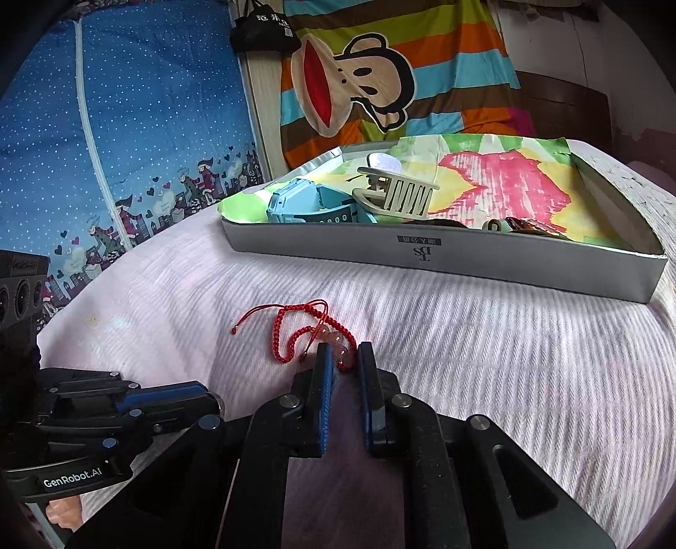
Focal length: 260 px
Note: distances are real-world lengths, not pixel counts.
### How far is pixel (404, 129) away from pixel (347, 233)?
118 cm

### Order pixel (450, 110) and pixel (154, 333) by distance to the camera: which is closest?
Pixel (154, 333)

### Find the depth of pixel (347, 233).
15 cm

